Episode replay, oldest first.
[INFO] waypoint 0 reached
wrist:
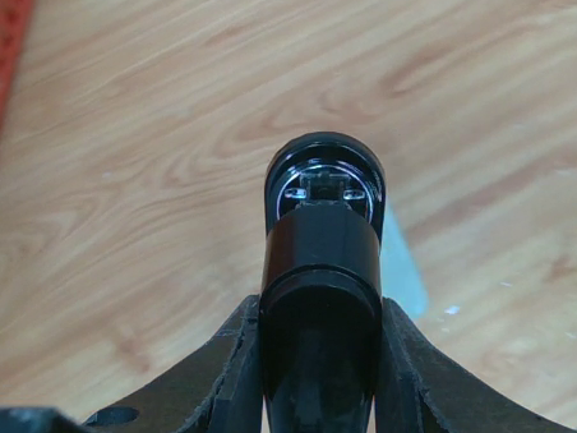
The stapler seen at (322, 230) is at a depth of 0.12 metres.
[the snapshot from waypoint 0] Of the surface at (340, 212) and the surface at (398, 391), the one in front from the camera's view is the surface at (398, 391).
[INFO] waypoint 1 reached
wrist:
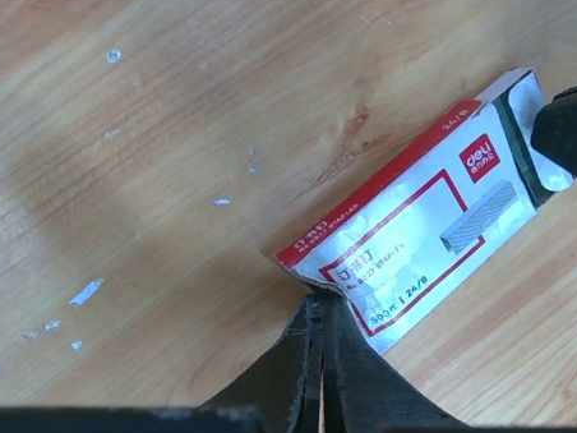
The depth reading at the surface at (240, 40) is 0.13 metres.
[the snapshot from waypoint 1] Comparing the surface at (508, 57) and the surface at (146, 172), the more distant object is the surface at (508, 57).
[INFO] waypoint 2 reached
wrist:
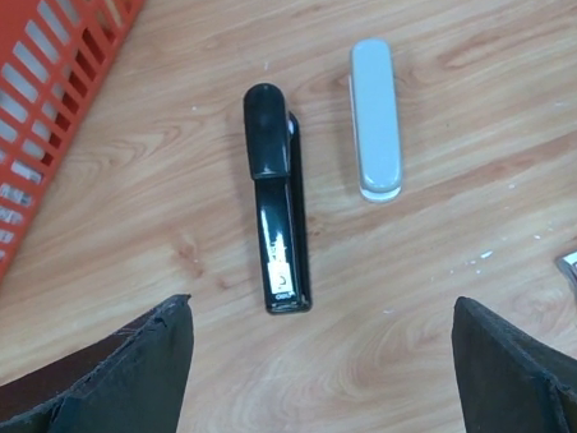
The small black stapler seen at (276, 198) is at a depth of 0.36 metres.
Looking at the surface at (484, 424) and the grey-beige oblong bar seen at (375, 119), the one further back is the grey-beige oblong bar seen at (375, 119).
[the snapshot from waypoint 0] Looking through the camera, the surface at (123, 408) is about 0.08 metres away.
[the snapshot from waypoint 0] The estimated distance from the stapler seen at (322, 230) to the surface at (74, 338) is 0.29 metres.
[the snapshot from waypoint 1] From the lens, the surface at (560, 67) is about 0.16 metres away.
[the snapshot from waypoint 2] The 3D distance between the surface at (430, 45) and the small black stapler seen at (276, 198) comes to 0.18 metres.
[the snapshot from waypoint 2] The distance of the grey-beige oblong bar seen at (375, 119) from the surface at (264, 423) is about 0.21 metres.
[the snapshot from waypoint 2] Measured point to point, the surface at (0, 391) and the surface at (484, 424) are 0.09 metres apart.
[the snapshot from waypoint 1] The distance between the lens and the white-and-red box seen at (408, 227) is 0.14 metres.
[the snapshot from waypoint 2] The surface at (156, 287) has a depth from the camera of 0.40 metres.
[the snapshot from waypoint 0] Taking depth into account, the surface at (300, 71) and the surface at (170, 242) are 0.14 metres apart.
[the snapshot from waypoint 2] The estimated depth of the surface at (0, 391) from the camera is 0.08 metres.
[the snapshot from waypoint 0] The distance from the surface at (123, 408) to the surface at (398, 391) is 0.04 metres.
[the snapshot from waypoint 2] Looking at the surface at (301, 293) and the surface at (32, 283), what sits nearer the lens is the surface at (301, 293).
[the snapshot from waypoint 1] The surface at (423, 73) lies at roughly 0.15 metres from the camera.
